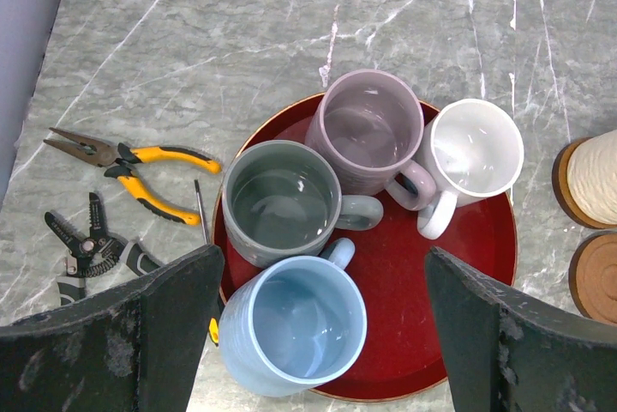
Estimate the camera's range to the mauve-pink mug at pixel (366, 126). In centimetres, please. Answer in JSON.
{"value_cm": 38.7}
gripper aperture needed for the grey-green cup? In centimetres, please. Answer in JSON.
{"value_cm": 9.2}
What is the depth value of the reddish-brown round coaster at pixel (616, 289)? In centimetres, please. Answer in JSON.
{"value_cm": 41.3}
